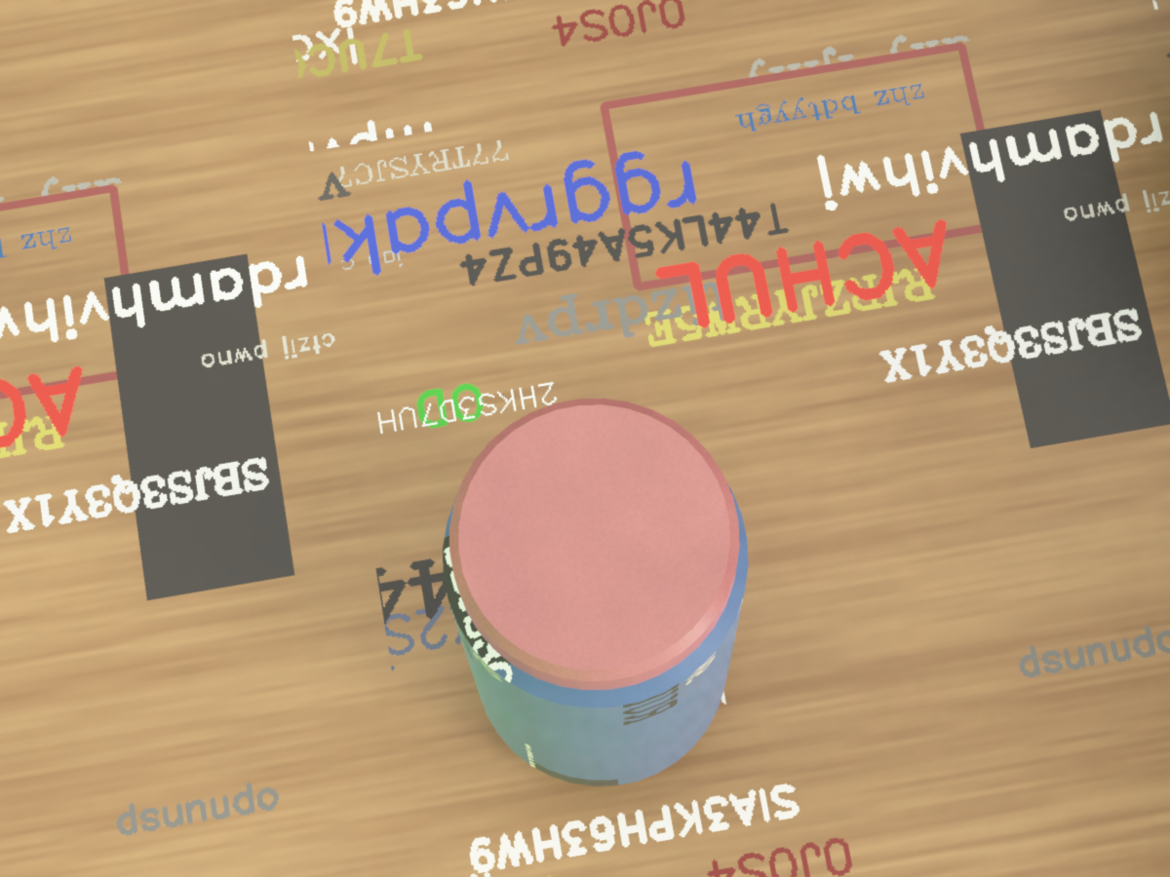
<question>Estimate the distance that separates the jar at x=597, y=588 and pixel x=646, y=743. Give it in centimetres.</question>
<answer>8.8 cm.</answer>
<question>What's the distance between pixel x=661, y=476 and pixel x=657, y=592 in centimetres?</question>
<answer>2.5 cm.</answer>
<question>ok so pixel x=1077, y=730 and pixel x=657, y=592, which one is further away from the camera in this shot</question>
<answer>Pixel x=1077, y=730.</answer>
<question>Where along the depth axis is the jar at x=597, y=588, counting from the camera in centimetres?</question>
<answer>55.0 cm.</answer>
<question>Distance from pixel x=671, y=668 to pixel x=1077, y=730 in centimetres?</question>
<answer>17.3 cm.</answer>
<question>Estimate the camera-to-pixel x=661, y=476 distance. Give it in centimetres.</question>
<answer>55.6 cm.</answer>
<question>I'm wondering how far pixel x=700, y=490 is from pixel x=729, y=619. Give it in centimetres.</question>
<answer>3.1 cm.</answer>
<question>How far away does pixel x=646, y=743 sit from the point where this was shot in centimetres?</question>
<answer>62.6 cm.</answer>
